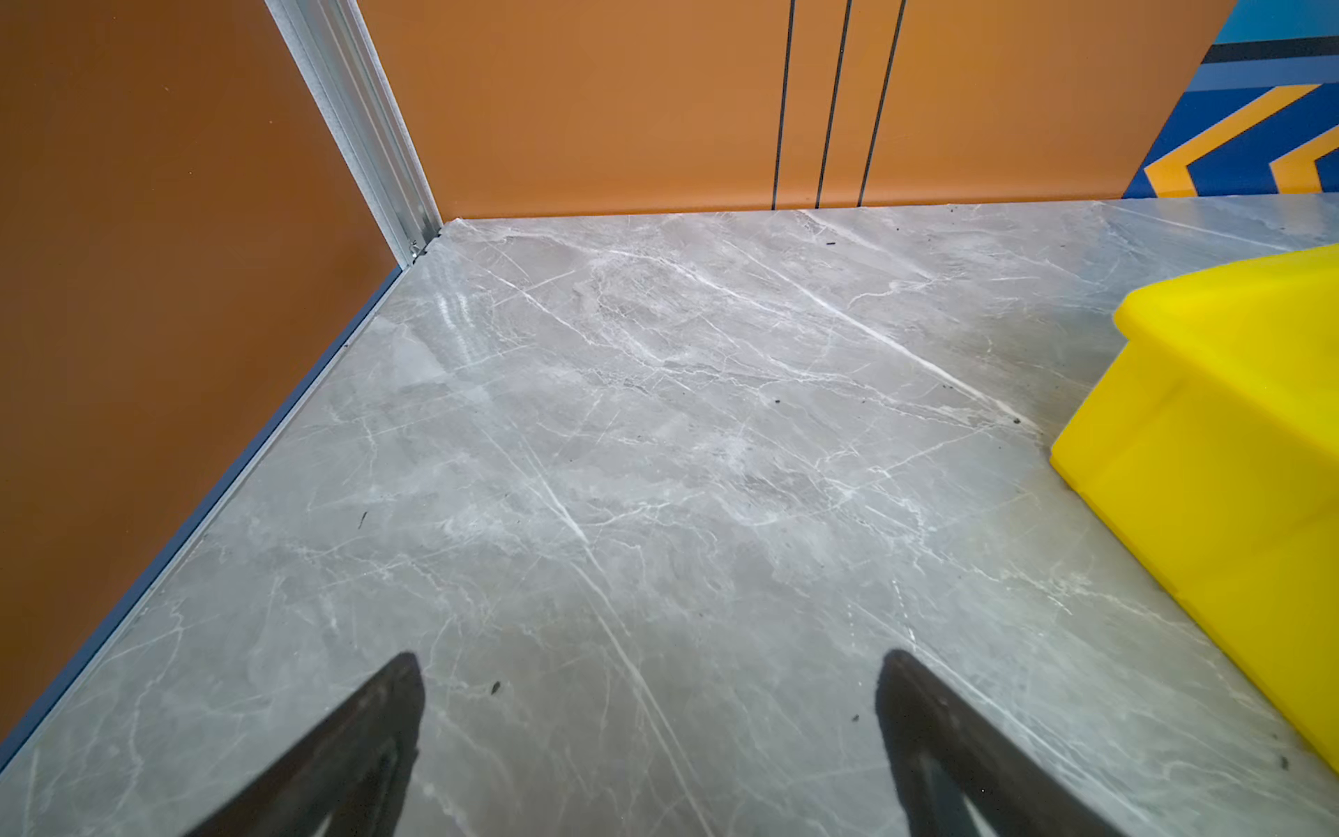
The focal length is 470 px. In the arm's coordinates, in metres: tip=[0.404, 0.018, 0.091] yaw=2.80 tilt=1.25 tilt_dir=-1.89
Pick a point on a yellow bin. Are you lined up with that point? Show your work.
Yellow bin: at (1197, 448)
Where the gripper would land if it went straight down: (671, 767)
Error right in the picture ~ 0.170 m
Error up in the picture ~ 0.064 m
Picture right, in the arm's axes = (cos(yaw), sin(yaw)) = (cos(2.80), sin(2.80)) = (-0.942, 0.335)
Picture up, in the arm's axes = (-sin(yaw), cos(yaw)) = (-0.335, -0.942)
Move = error right * picture right + error up * picture up = 0.170 * (-0.942, 0.335) + 0.064 * (-0.335, -0.942) = (-0.182, -0.003) m
Target = tip + move = (0.404, 0.018) + (-0.182, -0.003) = (0.222, 0.015) m
Distance to move = sqrt((-0.182)**2 + (-0.003)**2) = 0.182 m
Lined up (within 0.02 m)? 0.182 >= 0.02, so no
